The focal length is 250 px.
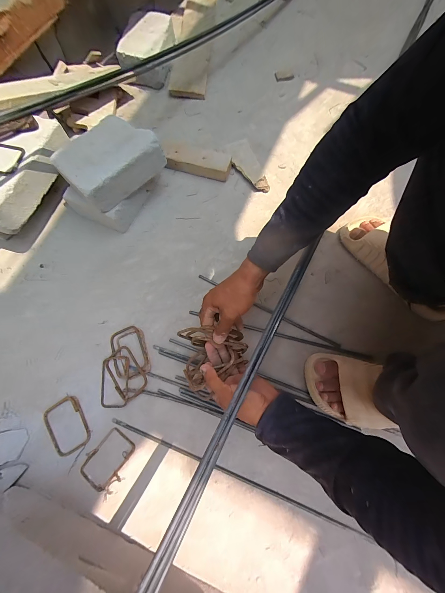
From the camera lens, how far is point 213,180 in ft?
2.21

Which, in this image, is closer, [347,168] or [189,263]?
[347,168]

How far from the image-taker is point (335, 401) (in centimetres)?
48.2

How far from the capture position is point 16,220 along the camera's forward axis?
532 millimetres

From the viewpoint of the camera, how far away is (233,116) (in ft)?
2.41

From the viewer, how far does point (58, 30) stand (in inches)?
25.25

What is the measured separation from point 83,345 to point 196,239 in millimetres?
360

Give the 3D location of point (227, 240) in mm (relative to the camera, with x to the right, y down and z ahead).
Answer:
(11, -141, 628)

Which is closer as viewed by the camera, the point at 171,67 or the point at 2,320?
the point at 2,320

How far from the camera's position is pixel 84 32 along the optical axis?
71.8cm

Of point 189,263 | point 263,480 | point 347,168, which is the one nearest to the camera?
point 347,168

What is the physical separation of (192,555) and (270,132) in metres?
0.99

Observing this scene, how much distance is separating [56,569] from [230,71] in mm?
1181

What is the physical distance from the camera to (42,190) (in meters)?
0.57

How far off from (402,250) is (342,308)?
16.7 centimetres

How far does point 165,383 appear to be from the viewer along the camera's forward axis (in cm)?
52.9

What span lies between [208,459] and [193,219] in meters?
0.53

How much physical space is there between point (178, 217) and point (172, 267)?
0.14 m

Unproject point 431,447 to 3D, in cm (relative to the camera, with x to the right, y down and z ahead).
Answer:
(14.3, 10.4, 17.1)

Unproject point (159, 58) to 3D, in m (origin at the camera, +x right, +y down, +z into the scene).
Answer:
(-0.148, -0.565, 0.591)

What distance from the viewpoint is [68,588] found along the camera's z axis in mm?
293

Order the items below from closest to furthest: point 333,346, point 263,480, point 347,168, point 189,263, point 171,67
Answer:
point 347,168, point 263,480, point 333,346, point 189,263, point 171,67

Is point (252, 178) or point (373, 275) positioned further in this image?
point (252, 178)
